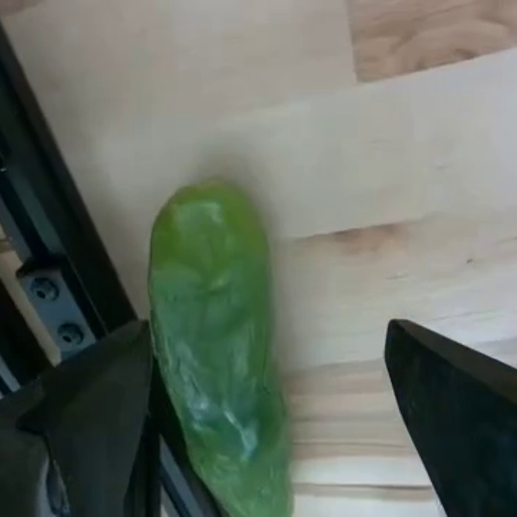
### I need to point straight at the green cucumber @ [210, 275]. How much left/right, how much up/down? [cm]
left: 1.5 and up: 0.5

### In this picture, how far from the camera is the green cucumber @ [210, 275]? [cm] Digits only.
13.7

